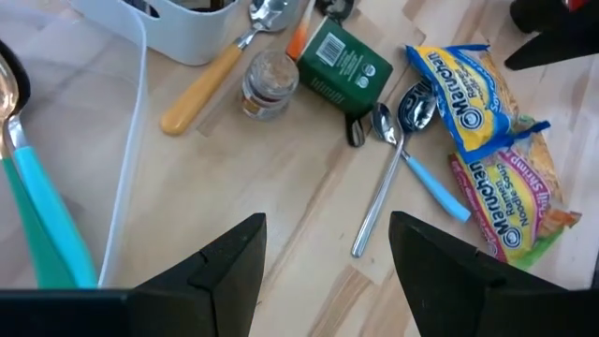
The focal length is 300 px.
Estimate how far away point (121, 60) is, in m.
0.242
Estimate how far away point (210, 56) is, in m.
0.255
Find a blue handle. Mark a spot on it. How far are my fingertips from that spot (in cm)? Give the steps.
Where the fingertips would meet: at (330, 224), depth: about 11.0 cm
Blue handle: at (435, 183), depth: about 31.7 cm
Ahead = object depth - fingertip depth = 31.7 - 11.0 = 20.7 cm
Right of the fingertips: about 13.0 cm
Down from the fingertips: about -0.6 cm
Straight-line distance = sqrt(ahead^2 + right^2 + down^2) = sqrt(20.7^2 + 13.0^2 + (-0.6)^2) = 24.5 cm
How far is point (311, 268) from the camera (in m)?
0.264
